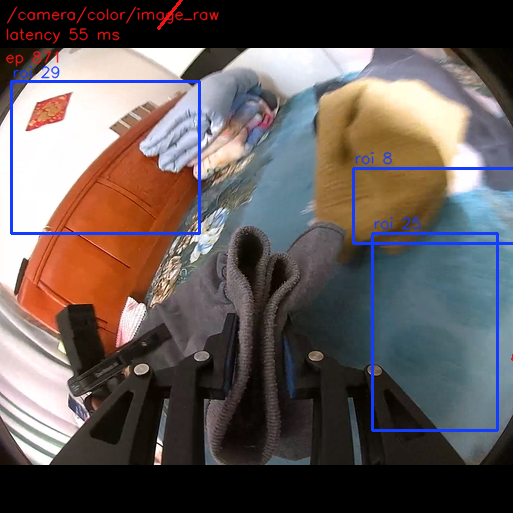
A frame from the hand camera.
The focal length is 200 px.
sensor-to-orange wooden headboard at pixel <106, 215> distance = 65 cm
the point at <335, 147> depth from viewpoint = 21 cm
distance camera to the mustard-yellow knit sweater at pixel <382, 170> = 16 cm
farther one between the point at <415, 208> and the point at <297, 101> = The point at <297, 101>
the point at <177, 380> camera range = 6 cm
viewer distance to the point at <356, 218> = 18 cm
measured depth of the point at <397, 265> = 17 cm
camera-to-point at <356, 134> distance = 18 cm
